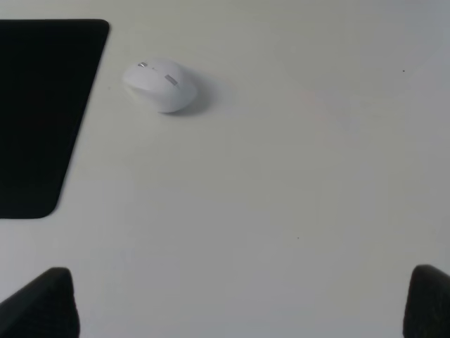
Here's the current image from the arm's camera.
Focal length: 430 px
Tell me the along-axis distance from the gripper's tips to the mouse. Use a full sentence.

Projected onto the approach axis, the distance from the fingertips to the mouse comes to 387 millimeters.

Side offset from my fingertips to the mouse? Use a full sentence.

Taken left-right from the claw, the mouse is located 67 millimeters to the left.

